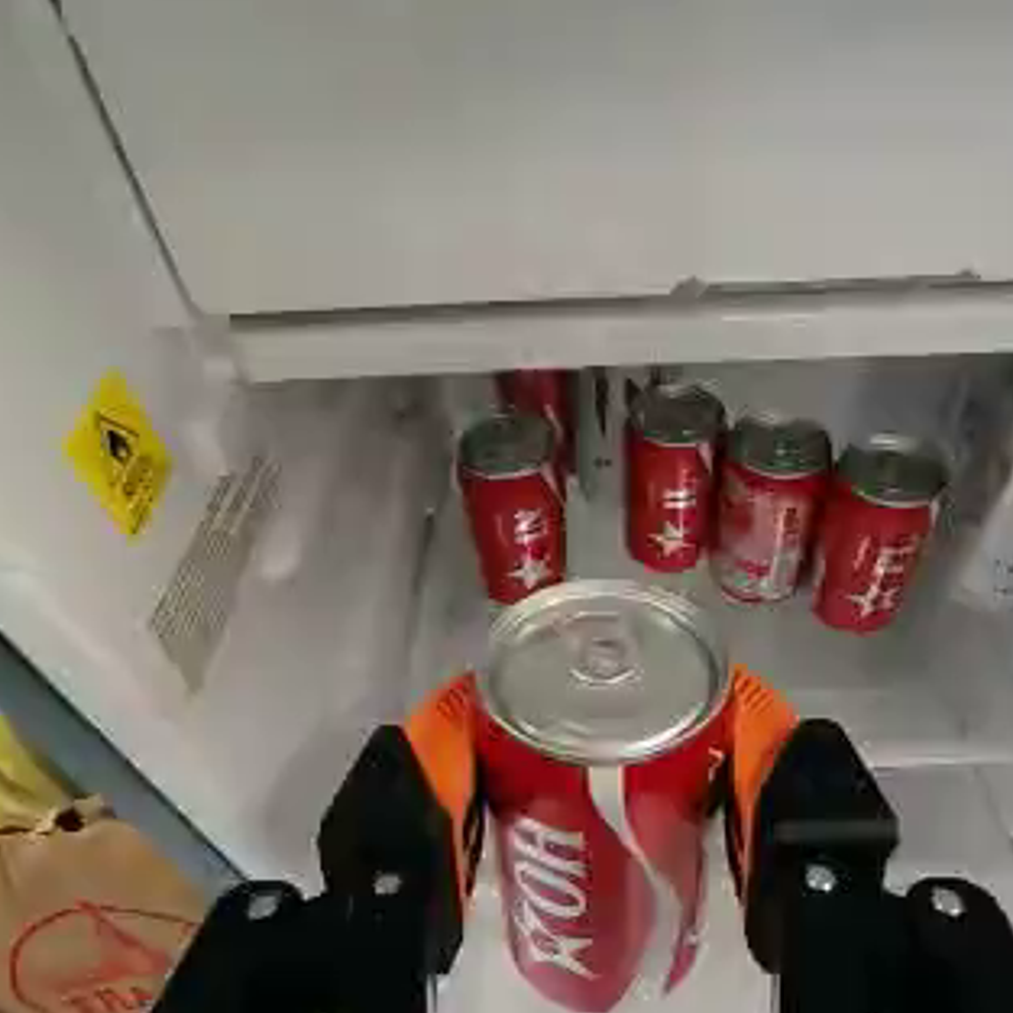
Width of the red drink can at x=778, y=461 please. (in millimetres)
Answer: 50
Is the red drink can at x=778, y=461 farther from the camera than the fridge, or is it the other way around?
Answer: red drink can
Calculate the distance from the fridge at x=254, y=105 to the red drink can at x=778, y=461. (in millimetres)
Answer: 277
